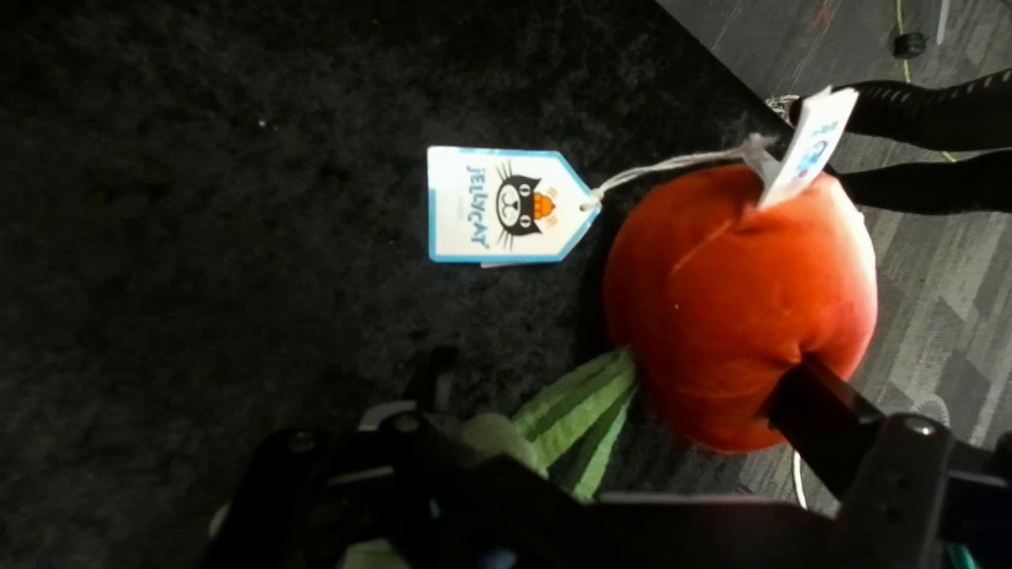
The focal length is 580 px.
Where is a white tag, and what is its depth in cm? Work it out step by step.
Location: (498, 206)
Edge pixels: (509, 265), (514, 150)
Span in the image = sqrt((514 - 509)^2 + (265 - 150)^2) = 115 px
Real span: about 3.5 cm
Distance = focal length * real span / span in the image = 580 * 3.5 / 115 = 17.7 cm
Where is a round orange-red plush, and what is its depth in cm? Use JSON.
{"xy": [735, 292], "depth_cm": 14.9}
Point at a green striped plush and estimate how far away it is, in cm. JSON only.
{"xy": [581, 402], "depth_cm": 17.9}
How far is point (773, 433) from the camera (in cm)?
16.4
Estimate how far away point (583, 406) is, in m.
0.179
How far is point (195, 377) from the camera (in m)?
0.145
